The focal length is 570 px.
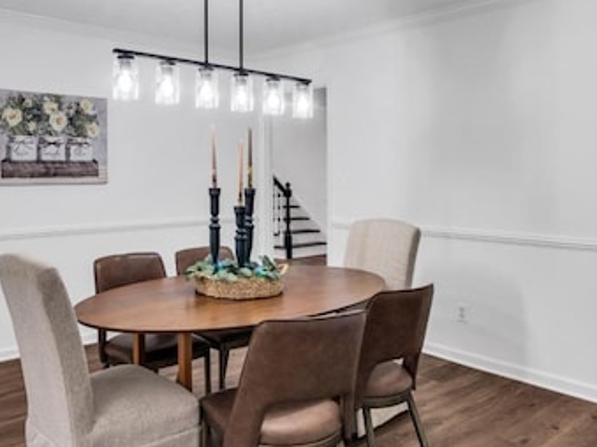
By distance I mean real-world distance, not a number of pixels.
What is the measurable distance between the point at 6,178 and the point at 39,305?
243 cm

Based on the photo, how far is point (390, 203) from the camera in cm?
454

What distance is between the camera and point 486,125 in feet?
13.2

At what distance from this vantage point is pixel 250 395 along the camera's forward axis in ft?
6.16

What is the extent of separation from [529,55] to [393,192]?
1302 millimetres

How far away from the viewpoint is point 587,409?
357cm

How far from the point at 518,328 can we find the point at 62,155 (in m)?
3.35

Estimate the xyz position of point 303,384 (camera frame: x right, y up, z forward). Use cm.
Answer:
(1, -52, 192)

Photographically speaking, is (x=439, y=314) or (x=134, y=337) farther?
(x=439, y=314)

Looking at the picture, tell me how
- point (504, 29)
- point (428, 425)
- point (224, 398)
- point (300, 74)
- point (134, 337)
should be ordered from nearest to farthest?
1. point (224, 398)
2. point (134, 337)
3. point (428, 425)
4. point (504, 29)
5. point (300, 74)

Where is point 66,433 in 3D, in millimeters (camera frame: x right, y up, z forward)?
(-791, -716, 1889)

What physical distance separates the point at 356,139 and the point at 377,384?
8.66 ft

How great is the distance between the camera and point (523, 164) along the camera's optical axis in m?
3.87

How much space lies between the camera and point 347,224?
479 centimetres

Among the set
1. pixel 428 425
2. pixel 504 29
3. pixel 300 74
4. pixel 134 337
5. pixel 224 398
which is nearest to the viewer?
pixel 224 398

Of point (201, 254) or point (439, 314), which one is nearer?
point (201, 254)

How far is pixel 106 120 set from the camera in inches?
170

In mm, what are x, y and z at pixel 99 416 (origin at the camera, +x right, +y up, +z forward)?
(-688, -665, 1933)

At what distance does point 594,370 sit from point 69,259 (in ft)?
11.5

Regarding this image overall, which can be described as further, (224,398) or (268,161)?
(268,161)

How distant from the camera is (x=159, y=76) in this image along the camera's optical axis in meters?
2.58

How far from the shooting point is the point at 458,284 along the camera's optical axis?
424 cm

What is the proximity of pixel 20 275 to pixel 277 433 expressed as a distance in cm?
100
